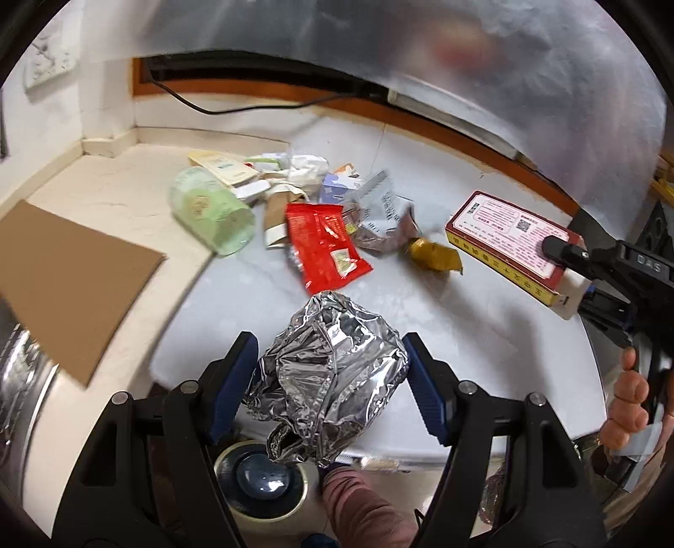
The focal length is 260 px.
**Question:** What's the depth of the white table at (485, 321) in this frame? Reply in plain English.
**Answer:** From where the picture was taken, the white table at (485, 321) is about 12.1 in away.

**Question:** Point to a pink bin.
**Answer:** This photo doesn't show any pink bin.

**Question:** Which of pixel (461, 177) and pixel (185, 399) is at the greater distance from the camera? Reply in plain English.
**Answer:** Looking at pixel (461, 177) and pixel (185, 399), the one further back is pixel (461, 177).

**Question:** What's the depth to pixel (277, 124)? Reply in plain English.
**Answer:** From the lens, pixel (277, 124) is about 16.4 in away.

**Question:** how far between the crumpled foil wrapper at (333, 380) and pixel (327, 381)
Reply in plain English.
**Answer:** distance from the crumpled foil wrapper at (333, 380) to pixel (327, 381) is roughly 0.1 in

